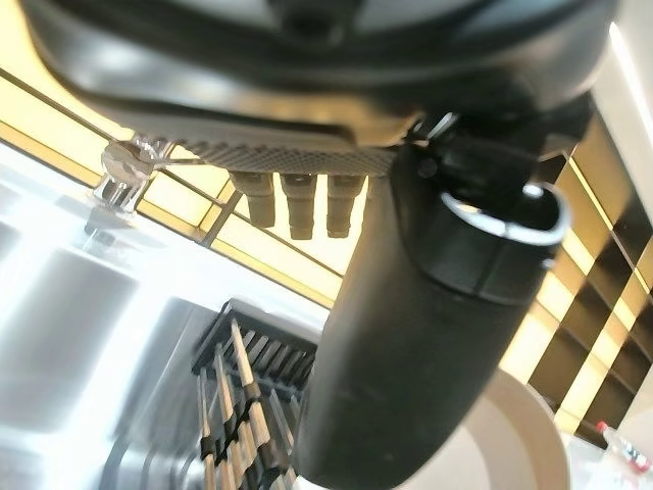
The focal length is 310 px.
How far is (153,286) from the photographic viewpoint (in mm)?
340

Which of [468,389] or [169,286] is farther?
[169,286]

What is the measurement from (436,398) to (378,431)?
0.67 inches

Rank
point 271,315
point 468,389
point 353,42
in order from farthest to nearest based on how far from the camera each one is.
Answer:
point 271,315 → point 468,389 → point 353,42

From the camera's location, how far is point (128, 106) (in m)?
0.05

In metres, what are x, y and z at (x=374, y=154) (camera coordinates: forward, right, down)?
(0.064, 0.007, -0.021)

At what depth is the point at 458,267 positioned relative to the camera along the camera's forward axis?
0.161ft

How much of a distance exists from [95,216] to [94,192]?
2.7 centimetres

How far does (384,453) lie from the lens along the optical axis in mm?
76

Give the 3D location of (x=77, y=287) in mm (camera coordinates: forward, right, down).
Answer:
(299, -254, 27)

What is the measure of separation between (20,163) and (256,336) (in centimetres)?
28.0

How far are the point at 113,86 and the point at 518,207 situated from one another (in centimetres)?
6.4

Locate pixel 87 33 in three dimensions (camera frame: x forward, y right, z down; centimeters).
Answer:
(3.6, -3.0, -2.7)

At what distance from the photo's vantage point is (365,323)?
2.41 inches

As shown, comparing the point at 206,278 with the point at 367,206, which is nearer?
the point at 367,206

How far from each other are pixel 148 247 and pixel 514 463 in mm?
409

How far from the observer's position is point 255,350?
15.26 inches

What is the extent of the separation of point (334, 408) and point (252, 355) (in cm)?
34.4

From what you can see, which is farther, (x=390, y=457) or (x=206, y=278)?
(x=206, y=278)

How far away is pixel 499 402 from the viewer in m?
0.31

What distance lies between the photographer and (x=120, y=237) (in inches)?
12.64

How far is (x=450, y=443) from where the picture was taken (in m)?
0.31

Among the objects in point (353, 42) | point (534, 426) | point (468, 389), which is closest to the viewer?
point (353, 42)
